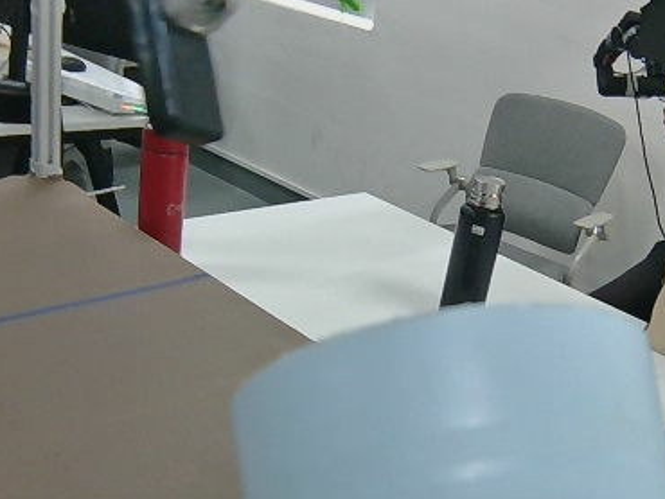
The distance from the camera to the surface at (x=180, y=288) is 104 centimetres.
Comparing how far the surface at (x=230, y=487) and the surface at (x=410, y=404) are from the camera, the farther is the surface at (x=230, y=487).
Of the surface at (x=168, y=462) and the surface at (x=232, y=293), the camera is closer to the surface at (x=168, y=462).
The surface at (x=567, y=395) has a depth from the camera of 10 centimetres.
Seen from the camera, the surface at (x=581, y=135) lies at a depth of 248 centimetres.
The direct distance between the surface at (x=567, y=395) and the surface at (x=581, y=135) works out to 251 centimetres.
